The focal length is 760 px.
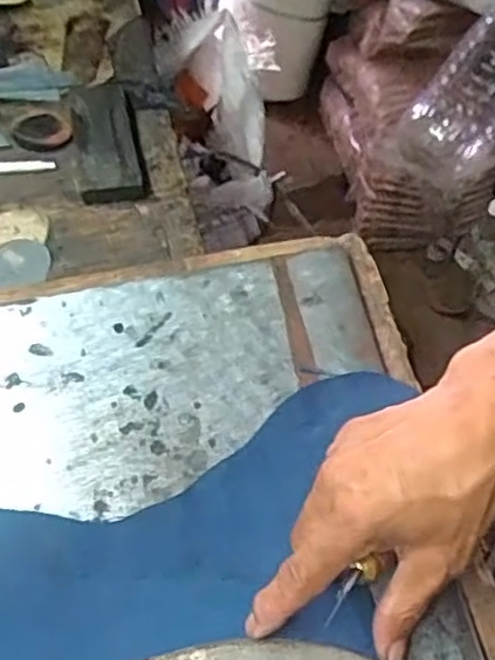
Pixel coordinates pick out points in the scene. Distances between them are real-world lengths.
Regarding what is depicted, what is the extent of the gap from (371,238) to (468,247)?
0.215m

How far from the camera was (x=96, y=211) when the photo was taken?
623 millimetres

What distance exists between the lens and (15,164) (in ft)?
2.148

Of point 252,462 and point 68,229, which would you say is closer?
point 252,462

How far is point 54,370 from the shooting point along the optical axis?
49.0 cm

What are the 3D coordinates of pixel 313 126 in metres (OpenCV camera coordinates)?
(0.182, -0.565, 2.152)

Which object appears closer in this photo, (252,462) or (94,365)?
(252,462)

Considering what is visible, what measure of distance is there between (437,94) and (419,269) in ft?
1.261

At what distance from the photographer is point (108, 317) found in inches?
20.14

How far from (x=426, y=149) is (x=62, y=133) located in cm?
118.3

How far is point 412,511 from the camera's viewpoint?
0.339 metres

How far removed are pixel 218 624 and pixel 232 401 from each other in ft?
0.449

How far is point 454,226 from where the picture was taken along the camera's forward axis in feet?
5.806

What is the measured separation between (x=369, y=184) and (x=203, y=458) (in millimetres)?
1375

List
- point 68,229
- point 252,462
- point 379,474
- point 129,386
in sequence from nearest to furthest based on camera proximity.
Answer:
point 379,474
point 252,462
point 129,386
point 68,229

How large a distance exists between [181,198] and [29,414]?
0.252 m

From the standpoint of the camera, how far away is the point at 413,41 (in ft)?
5.996

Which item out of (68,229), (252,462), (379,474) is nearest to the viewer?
(379,474)

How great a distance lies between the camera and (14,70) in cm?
79.1

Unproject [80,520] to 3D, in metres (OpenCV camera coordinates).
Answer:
(-0.094, 0.107, 0.425)

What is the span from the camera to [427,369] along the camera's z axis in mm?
1665

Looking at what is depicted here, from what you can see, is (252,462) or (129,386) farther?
(129,386)

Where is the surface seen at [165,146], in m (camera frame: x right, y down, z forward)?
(-0.073, -0.163, 0.686)
